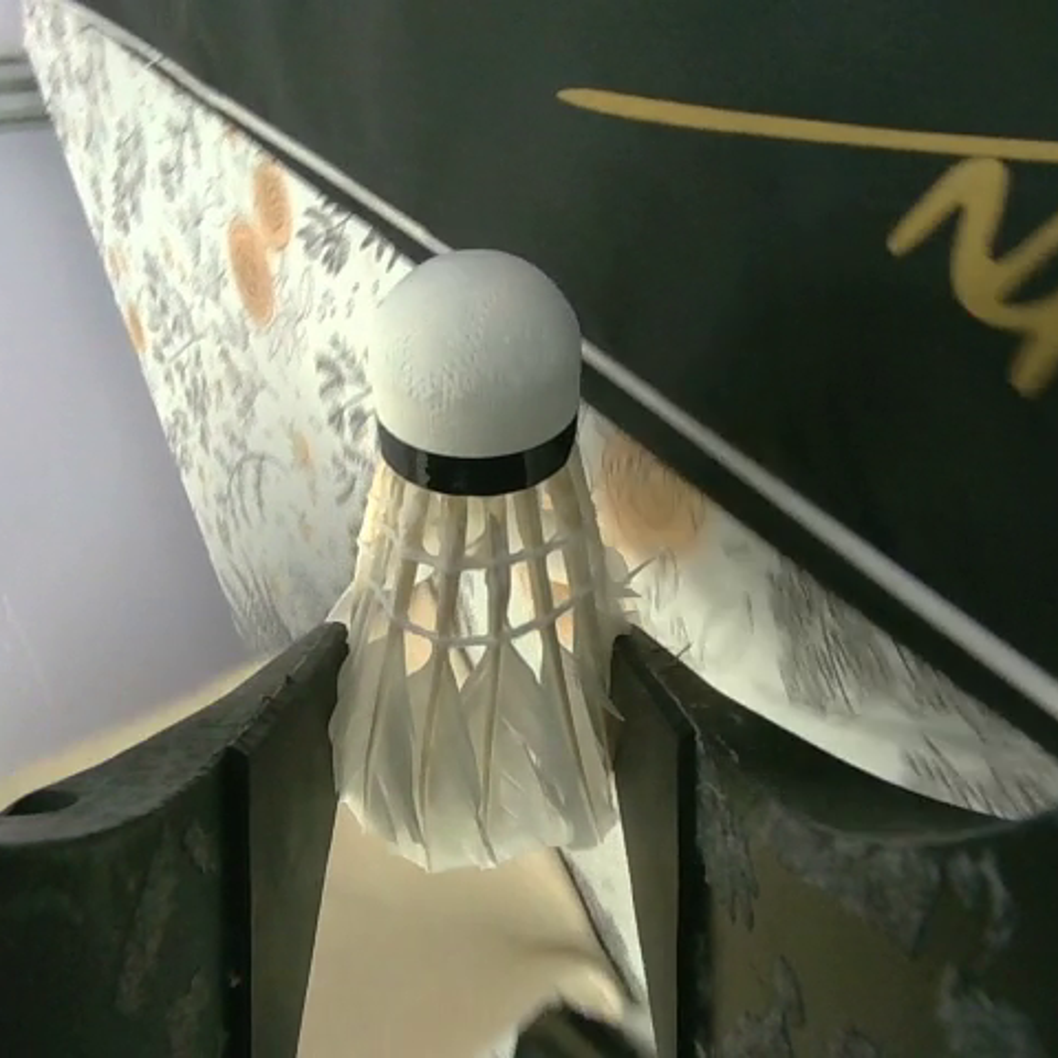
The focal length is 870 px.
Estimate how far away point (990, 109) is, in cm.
8.4
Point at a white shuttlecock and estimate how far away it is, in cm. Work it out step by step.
Pixel: (481, 607)
Endpoints: (467, 864), (497, 252)
Span in the image = √((497 − 467)² + (864 − 252)²) = 613 px
Real span ≈ 8.9 cm
Distance from the camera = focal length × real span ÷ span in the image = 870 × 8.9 ÷ 613 = 12.6 cm
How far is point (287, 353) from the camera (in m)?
0.305
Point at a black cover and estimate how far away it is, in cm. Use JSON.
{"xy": [907, 298], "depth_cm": 9.8}
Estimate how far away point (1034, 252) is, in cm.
8.5
